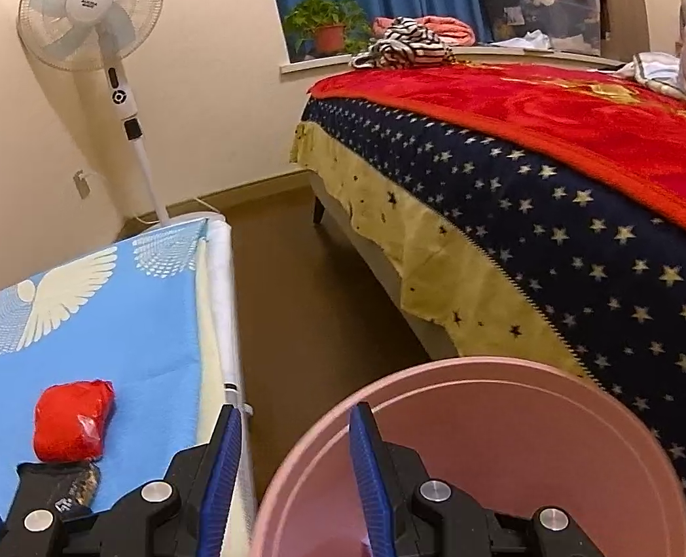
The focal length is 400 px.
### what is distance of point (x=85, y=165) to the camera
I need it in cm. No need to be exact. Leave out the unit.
114

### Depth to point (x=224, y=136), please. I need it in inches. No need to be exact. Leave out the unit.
55

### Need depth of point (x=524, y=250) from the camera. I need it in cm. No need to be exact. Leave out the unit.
28

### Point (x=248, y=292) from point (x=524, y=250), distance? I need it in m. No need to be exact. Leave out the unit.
0.86

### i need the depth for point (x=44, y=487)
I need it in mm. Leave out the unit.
187

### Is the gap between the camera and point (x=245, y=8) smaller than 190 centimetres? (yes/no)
yes

